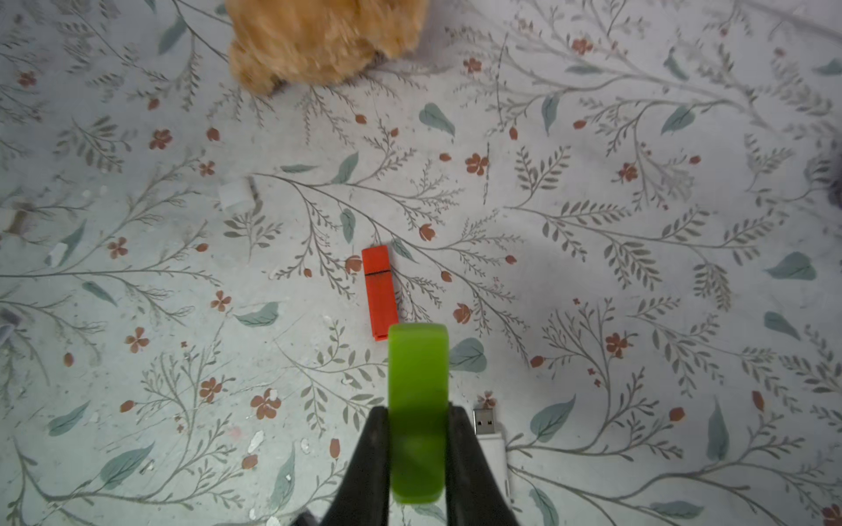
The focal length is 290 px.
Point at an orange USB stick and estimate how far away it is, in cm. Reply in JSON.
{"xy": [375, 256], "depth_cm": 19.2}
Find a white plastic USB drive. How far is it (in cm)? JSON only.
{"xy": [489, 437], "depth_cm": 16.8}
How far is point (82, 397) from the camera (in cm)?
18.0
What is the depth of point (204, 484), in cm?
16.9
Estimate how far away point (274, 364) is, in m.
0.18
